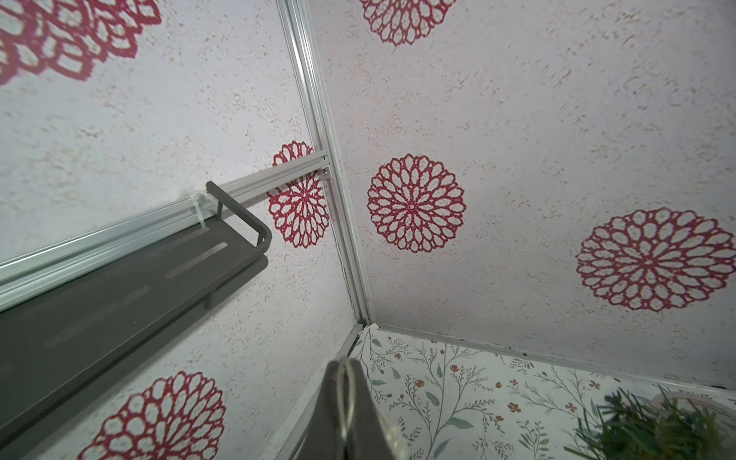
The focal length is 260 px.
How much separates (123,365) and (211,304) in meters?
0.075

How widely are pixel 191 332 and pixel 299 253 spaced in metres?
0.212

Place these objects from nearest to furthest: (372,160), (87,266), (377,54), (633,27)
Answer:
(87,266) < (633,27) < (377,54) < (372,160)

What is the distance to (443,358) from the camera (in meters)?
0.518

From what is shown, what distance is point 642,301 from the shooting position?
41.7 centimetres

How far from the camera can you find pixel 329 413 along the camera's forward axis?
0.224ft

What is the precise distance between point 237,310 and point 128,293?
0.169 metres

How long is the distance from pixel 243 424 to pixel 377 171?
1.590 ft

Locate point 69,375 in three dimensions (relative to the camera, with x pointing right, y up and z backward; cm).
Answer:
(-18.5, -9.2, -16.9)

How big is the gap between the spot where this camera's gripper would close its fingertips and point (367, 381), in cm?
49.0

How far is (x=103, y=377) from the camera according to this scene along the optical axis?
178mm

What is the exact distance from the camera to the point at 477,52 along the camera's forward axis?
0.398 m

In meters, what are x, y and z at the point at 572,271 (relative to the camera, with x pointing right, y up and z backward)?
(0.393, -0.073, -0.453)

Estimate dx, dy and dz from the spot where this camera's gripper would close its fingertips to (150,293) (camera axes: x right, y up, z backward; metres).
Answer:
(-0.177, -0.004, -0.134)

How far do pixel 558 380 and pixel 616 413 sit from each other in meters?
0.070

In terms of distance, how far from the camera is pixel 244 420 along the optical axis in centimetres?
38.7

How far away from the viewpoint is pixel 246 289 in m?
0.390

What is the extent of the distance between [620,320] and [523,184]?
0.280m

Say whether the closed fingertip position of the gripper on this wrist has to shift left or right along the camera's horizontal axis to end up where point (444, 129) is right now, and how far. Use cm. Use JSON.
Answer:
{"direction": "right", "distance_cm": 17.1}

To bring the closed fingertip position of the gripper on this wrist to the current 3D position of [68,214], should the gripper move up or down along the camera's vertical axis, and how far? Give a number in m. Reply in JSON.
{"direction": "up", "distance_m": 0.062}

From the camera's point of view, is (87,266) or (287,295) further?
(287,295)

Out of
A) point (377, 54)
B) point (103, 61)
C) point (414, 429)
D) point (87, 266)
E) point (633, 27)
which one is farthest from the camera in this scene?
point (377, 54)

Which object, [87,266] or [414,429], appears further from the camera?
[414,429]

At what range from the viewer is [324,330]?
1.794ft

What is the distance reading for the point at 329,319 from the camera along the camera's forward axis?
566 mm

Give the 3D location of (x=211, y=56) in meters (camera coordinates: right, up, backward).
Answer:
(-0.183, 0.213, -0.342)

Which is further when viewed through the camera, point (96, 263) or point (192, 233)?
point (192, 233)
